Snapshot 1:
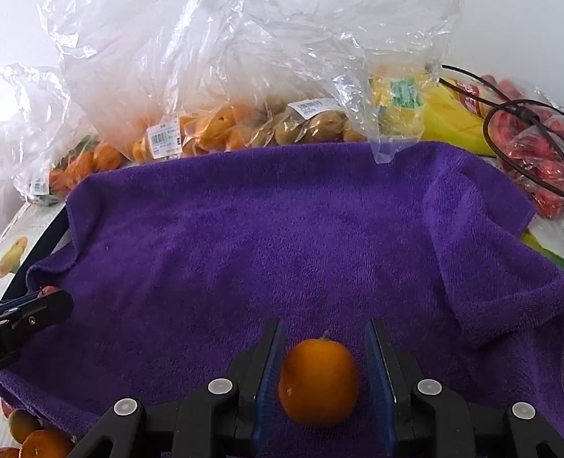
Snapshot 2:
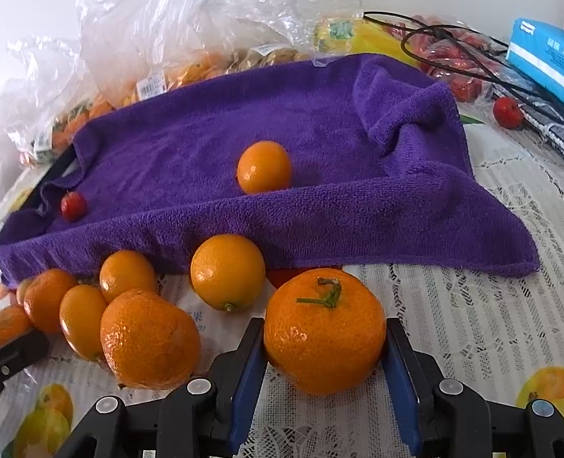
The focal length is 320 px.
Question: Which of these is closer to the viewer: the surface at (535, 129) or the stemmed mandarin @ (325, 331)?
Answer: stemmed mandarin @ (325, 331)

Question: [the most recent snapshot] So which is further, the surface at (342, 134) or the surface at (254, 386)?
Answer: surface at (342, 134)

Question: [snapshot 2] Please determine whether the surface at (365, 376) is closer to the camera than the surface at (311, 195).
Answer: Yes.

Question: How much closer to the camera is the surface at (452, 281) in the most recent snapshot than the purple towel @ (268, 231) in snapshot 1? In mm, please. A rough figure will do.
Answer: 83

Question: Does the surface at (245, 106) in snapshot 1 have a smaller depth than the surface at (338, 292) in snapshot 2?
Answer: No.

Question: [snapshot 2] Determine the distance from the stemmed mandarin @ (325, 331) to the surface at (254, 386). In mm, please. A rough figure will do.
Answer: 28

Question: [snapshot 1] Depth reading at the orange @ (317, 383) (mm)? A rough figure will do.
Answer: 102

